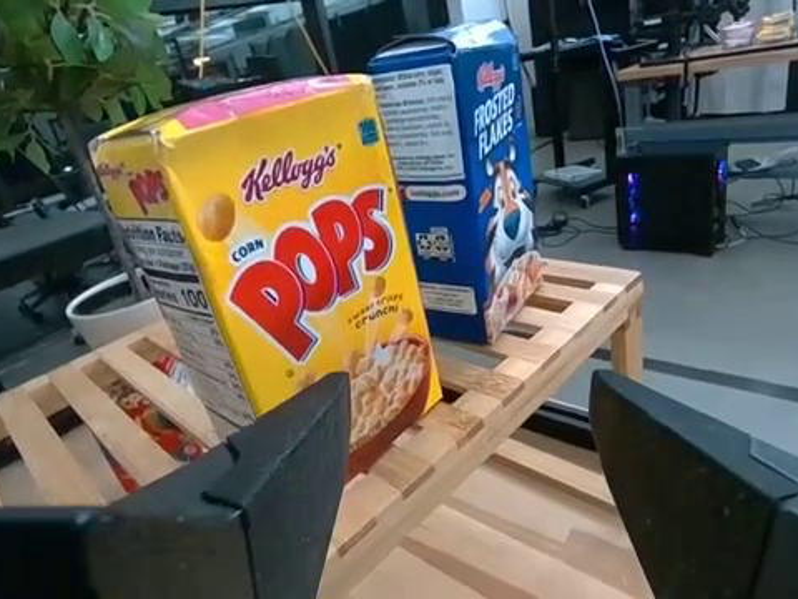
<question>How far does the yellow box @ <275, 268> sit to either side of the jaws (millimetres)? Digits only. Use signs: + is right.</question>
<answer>-52</answer>
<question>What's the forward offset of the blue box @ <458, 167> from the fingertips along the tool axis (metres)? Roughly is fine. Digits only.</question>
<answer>0.12</answer>
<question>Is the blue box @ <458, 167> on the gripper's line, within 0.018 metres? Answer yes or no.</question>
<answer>no</answer>
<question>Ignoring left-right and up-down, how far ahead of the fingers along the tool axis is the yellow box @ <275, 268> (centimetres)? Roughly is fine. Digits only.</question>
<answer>5</answer>
